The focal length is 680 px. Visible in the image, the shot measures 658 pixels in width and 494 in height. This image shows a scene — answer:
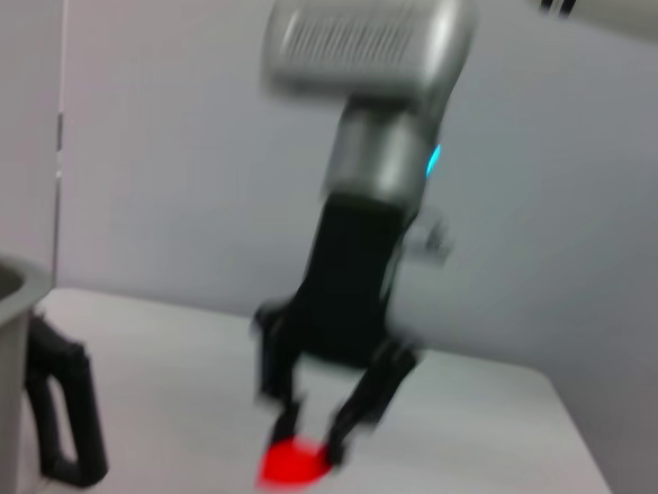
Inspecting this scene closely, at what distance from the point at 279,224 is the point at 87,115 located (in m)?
0.249

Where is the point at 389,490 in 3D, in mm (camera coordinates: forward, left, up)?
(506, -45, -179)

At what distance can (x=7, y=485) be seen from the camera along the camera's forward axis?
0.853 ft

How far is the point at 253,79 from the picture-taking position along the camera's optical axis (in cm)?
75.9

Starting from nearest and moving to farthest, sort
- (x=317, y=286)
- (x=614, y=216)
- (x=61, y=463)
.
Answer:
(x=317, y=286), (x=61, y=463), (x=614, y=216)

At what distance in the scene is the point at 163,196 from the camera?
0.798 m

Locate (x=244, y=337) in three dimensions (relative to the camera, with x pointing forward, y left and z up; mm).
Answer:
(751, 93, -99)

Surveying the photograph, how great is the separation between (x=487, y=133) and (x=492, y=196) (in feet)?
0.231

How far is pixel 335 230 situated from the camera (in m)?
0.357

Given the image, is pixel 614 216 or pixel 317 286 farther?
pixel 614 216

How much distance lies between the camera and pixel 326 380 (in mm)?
672

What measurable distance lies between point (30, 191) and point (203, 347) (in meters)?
0.254

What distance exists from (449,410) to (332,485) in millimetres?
190

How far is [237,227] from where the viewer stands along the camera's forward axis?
803 millimetres

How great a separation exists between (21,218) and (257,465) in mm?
402

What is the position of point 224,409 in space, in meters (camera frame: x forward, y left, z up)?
(0.587, 0.090, -0.139)

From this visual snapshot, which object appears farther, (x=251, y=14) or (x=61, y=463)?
(x=251, y=14)

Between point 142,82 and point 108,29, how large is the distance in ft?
0.212

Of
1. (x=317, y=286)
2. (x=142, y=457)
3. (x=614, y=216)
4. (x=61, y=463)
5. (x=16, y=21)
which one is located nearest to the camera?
(x=317, y=286)

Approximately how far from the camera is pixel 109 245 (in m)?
0.818

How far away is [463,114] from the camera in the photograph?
75.6 centimetres

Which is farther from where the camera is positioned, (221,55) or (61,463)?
(221,55)

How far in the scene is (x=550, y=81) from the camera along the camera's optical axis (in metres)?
0.741
